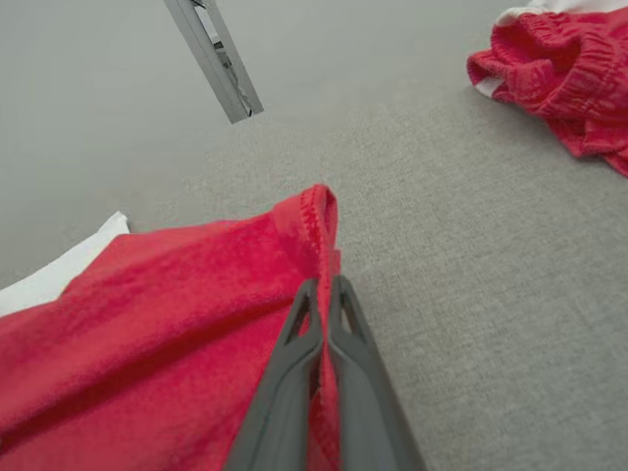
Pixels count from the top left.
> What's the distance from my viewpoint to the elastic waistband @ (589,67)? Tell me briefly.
Close to 6.1in.
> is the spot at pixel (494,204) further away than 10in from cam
no
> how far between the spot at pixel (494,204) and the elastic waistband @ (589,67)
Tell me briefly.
I'd say 2.7in.
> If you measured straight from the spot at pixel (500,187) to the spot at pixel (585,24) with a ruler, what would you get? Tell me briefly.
Roughly 5.0in.
